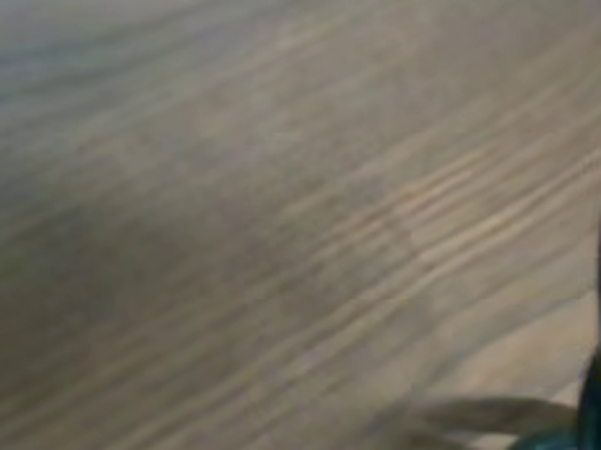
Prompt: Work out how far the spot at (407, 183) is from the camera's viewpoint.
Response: Estimated at 29.8 cm.

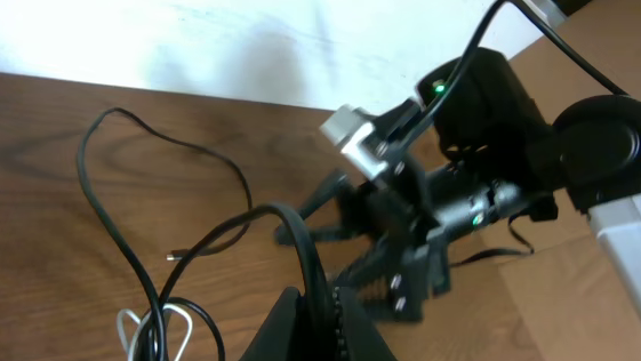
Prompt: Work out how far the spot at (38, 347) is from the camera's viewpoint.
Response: Estimated at 31.1 cm.

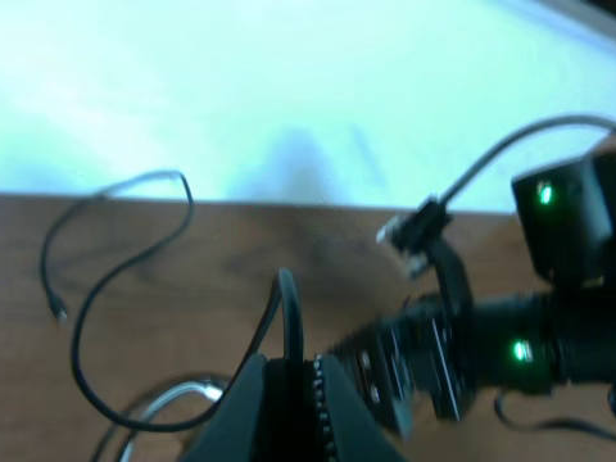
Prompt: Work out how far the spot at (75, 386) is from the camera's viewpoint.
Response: Estimated at 37.3 cm.

